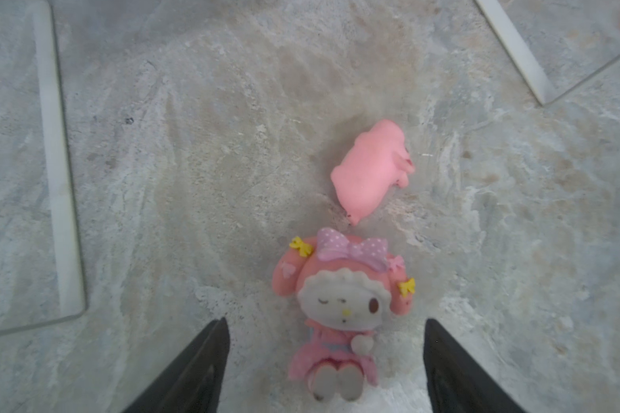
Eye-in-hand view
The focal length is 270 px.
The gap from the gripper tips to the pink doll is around 1.0 cm.
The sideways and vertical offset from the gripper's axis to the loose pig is 2.3 cm right and 3.7 cm up.
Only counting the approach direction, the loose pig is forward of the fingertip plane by 4.9 cm.
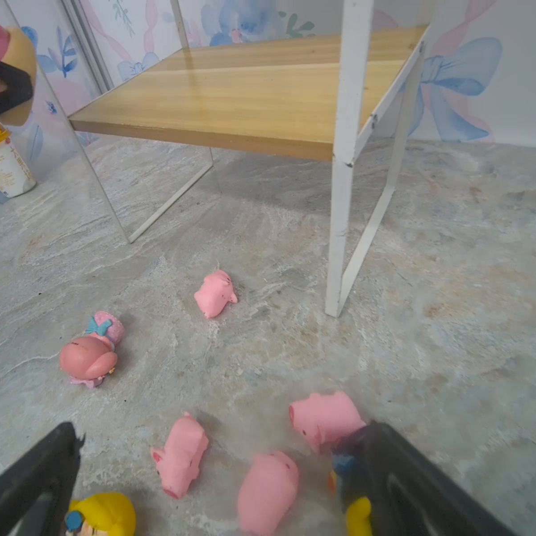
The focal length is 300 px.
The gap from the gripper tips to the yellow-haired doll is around 15.0 cm.
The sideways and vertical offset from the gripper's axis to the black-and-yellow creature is 7.0 cm right and 9.4 cm down.
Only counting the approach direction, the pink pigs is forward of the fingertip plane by 19.0 cm.
